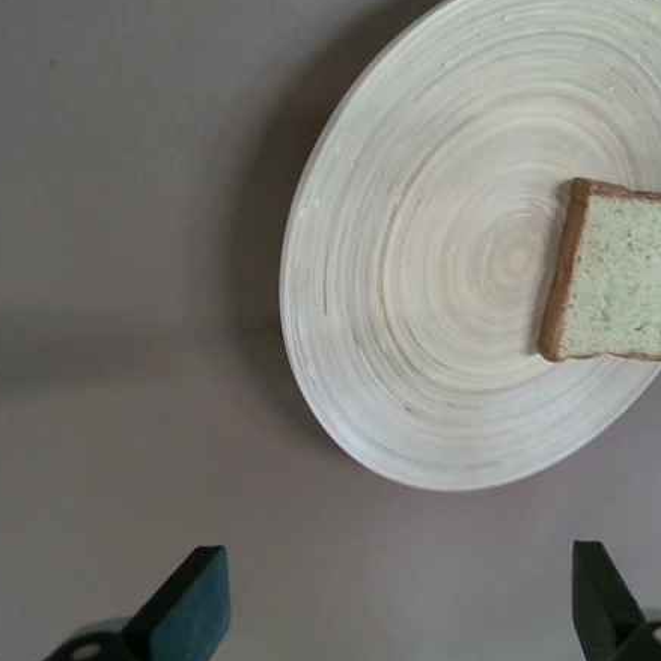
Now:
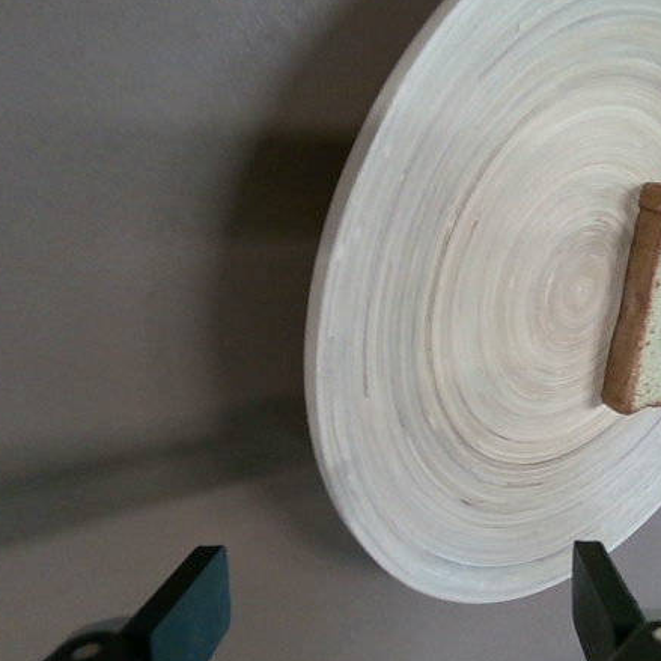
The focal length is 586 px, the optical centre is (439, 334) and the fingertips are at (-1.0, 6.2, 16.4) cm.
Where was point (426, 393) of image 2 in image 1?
[378, 322]
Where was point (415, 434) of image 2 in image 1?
[366, 350]
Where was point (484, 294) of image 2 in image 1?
[428, 253]
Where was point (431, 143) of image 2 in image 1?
[377, 141]
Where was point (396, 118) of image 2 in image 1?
[346, 123]
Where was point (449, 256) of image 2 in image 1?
[397, 223]
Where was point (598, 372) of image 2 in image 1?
[534, 327]
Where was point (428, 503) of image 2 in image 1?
[375, 403]
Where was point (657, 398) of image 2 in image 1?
[579, 351]
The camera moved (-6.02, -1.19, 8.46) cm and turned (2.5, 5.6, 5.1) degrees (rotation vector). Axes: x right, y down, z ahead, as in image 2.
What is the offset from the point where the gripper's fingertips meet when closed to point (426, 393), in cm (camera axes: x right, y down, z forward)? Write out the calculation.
In image 1: (378, 322)
Lens distortion: small
With the camera's turn undone = (378, 322) rotated by (-2.5, -5.6, -5.1) degrees = (320, 356)
Disparity in x = 320 - 426 = -106 px
Pixels from centre = 320 - 439 = -119 px
Depth = (focal length * move right - pixels from centre * move ahead) / disparity = (586 * (-6.02) - (-119) * 8.46) / (-106) = (-3527.72 - (-1006.74)) / (-106) = -2520.98 / (-106) = 23.8 cm
Right of the camera = (x - centre x) * depth / focal length = (426 - 439) * 23.8 / 586 = -0.5 cm
Down from the camera = (y - centre y) * depth / focal length = (393 - 334) * 23.8 / 586 = 2.4 cm
From the fingertips = (right, down, depth) - fingertips = (-0.5, 2.4, 23.8) - (-1.0, 6.2, 16.4) = (0.5, -3.8, 7.4) cm
Between the fingers? no
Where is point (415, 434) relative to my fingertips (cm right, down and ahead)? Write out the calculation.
In image 1: (366, 350)
Lens distortion: small
With the camera's turn undone = (366, 350) rotated by (-2.5, -5.6, -5.1) degrees = (310, 385)
Disparity in x = 310 - 415 = -105 px
Pixels from centre = 310 - 439 = -129 px
Depth = (focal length * move right - pixels from centre * move ahead) / disparity = (586 * (-6.02) - (-129) * 8.46) / (-105) = (-3527.72 - (-1091.34)) / (-105) = -2436.38 / (-105) = 23.2 cm
Right of the camera = (x - centre x) * depth / focal length = (415 - 439) * 23.2 / 586 = -1.0 cm
Down from the camera = (y - centre y) * depth / focal length = (434 - 334) * 23.2 / 586 = 4.0 cm
From the fingertips = (right, down, depth) - fingertips = (-1.0, 4.0, 23.2) - (-1.0, 6.2, 16.4) = (0.0, -2.2, 6.8) cm
Between the fingers? no
